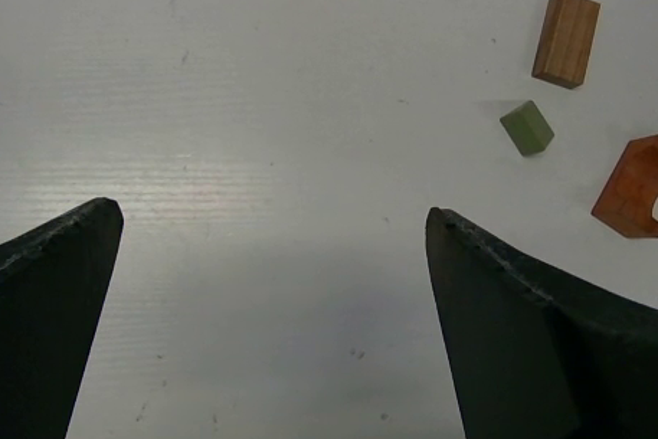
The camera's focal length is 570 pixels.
The lateral move that lines the hand up with the brown block at column 572, row 17 is 19.0 centimeters to the right.
In this image, the olive-green block at column 527, row 127 sits on the gripper's right.
The forward offset of the brown block at column 572, row 17 from the gripper's fingertips along the gripper's axis is 22.6 centimeters.
